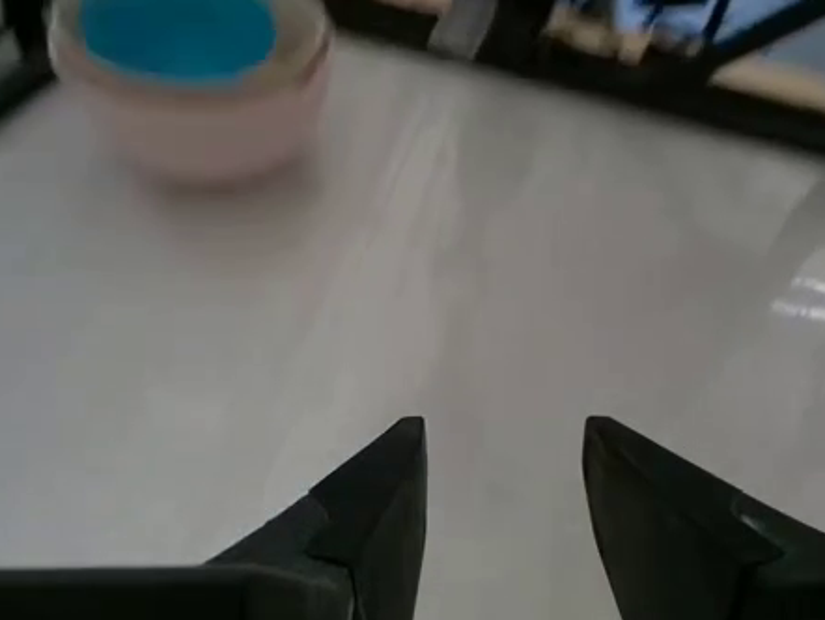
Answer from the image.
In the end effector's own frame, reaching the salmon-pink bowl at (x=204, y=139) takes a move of 7.0 inches left, 1.8 inches up and 13.1 inches forward.
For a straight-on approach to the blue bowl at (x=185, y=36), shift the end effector 7.5 inches left and 4.4 inches up.
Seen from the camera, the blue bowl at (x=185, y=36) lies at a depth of 16.1 inches.
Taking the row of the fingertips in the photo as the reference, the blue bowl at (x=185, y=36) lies above it.
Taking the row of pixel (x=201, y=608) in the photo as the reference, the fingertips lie above it.
